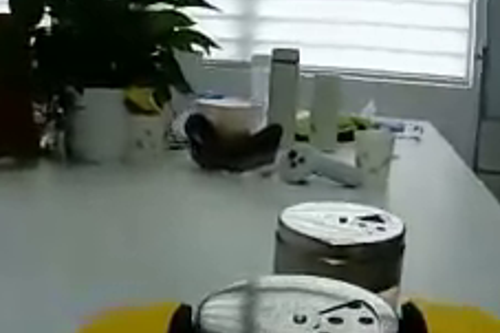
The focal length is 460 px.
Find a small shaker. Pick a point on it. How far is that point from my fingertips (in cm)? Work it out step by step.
Where the fingertips would meet: pixel (292, 280), depth ≈ 12.4 cm
Small shaker: pixel (327, 239), depth ≈ 16.7 cm
Forward = object depth − fingertip depth = 16.7 − 12.4 = 4.3 cm
Right of the fingertips ≈ 1.2 cm
Down from the fingertips ≈ 0.0 cm
Total distance = √(forward² + right² + down²) = √(4.3² + 1.2² + 0.0²) = 4.5 cm
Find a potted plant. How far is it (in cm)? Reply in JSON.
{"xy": [106, 31], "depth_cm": 72.4}
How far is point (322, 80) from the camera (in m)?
1.011
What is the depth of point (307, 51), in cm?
233.9
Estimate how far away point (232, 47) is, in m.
2.427
